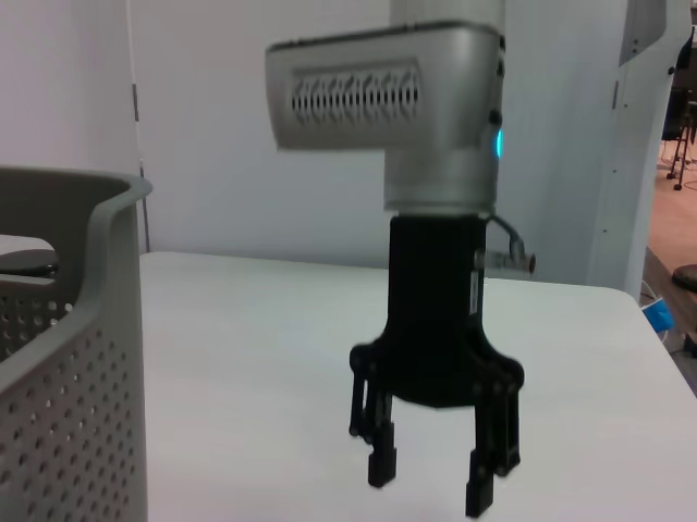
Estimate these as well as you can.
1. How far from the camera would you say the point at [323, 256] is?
0.828 m
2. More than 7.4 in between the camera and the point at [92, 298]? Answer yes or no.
yes
